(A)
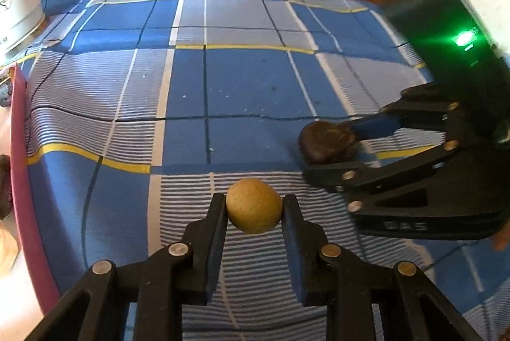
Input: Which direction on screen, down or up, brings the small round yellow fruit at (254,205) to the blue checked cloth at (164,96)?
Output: up
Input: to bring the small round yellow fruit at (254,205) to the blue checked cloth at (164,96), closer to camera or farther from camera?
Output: farther
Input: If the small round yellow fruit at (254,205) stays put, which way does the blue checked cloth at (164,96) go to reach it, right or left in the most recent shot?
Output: right
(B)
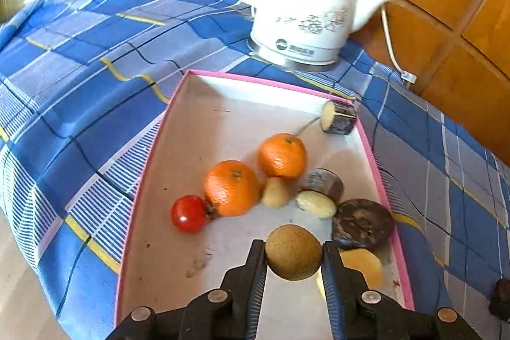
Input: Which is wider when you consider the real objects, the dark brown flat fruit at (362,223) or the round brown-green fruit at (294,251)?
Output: the dark brown flat fruit
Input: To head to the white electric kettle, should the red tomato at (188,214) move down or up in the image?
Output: up
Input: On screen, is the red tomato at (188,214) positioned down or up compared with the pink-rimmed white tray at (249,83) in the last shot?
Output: down
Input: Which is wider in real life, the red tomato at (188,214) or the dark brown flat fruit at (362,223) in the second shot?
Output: the dark brown flat fruit
